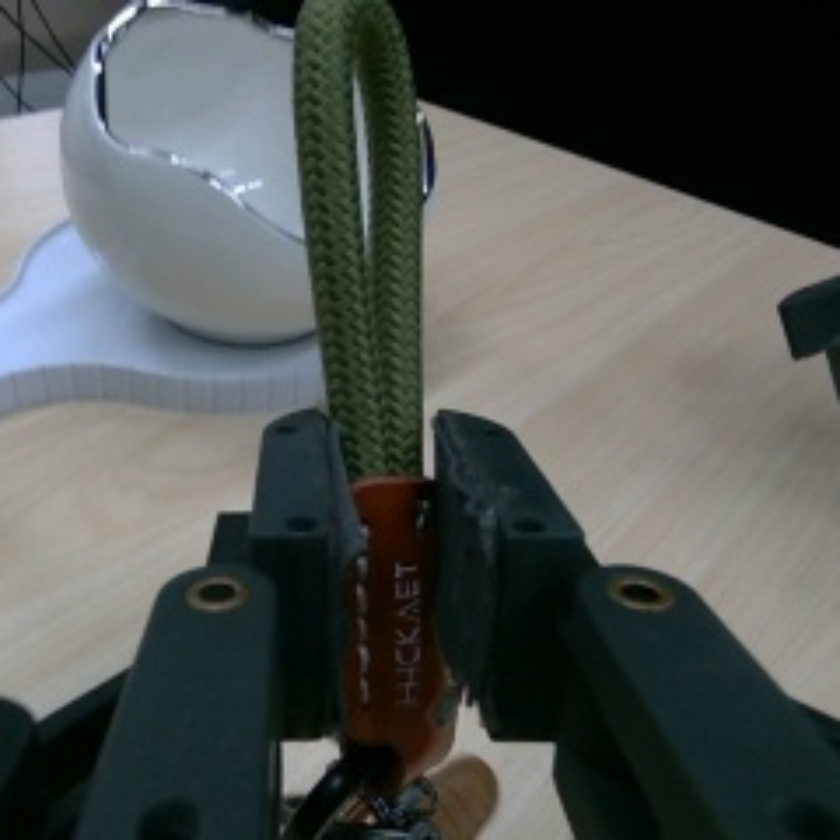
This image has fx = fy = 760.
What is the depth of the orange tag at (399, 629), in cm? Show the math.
True size ≈ 3.7 cm
Opposite edges: (399, 477), (399, 785)
Size in pixels = 785 - 477 = 308 px
Depth = focal length × true size / size in pixels = 760 × 3.7 / 308 = 9.1 cm
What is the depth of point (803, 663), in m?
0.220
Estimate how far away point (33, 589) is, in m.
0.210
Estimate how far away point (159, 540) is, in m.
0.230
